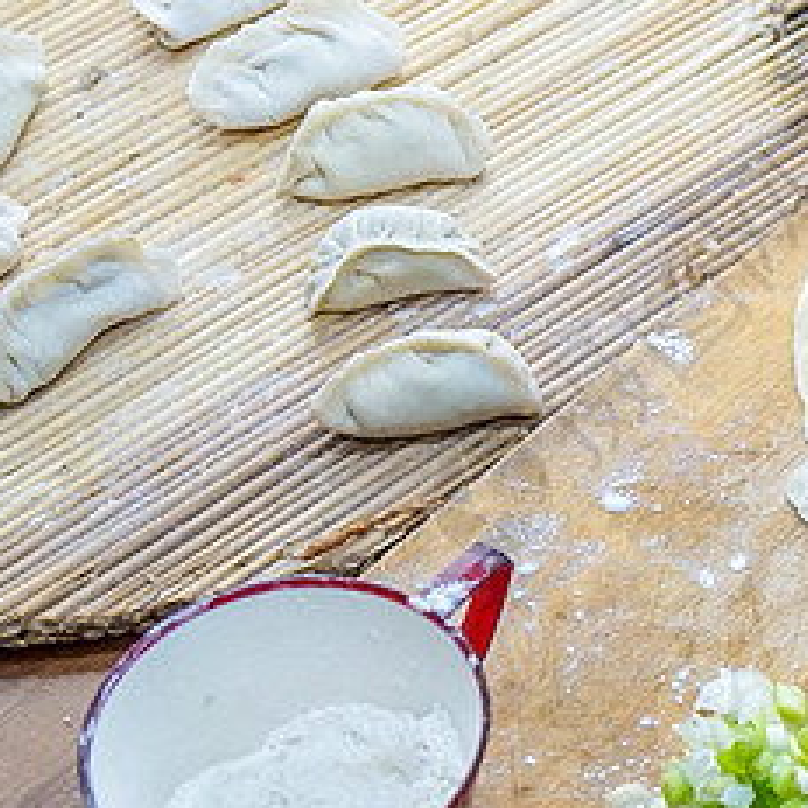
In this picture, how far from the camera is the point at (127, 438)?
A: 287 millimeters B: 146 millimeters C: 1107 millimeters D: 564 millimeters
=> C
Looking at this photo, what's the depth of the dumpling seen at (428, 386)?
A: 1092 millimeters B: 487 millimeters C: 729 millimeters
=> A
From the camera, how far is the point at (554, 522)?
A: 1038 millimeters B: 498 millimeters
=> A
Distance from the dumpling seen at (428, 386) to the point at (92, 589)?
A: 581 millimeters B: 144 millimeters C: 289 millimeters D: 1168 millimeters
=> B
